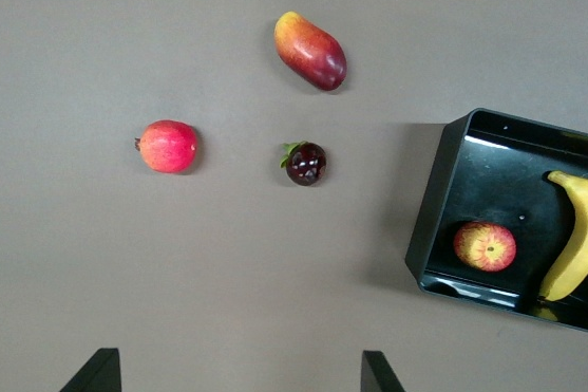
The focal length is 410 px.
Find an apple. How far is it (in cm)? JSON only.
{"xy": [484, 246], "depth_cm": 55.7}
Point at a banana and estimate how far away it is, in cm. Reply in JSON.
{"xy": [571, 240], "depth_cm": 59.6}
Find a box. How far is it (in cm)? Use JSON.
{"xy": [432, 224], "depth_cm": 53.5}
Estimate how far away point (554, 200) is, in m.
0.605
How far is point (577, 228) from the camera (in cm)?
58.8
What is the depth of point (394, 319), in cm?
64.5
